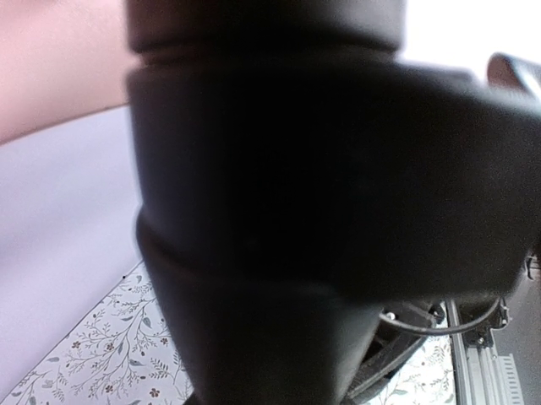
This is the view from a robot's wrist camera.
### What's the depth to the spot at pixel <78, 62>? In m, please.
That's 0.404m.

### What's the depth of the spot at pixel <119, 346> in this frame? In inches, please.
17.0in from the camera.

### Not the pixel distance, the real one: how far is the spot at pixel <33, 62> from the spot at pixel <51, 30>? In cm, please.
Around 6.4cm.

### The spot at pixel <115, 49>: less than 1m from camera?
yes

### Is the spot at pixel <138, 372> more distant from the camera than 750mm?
no

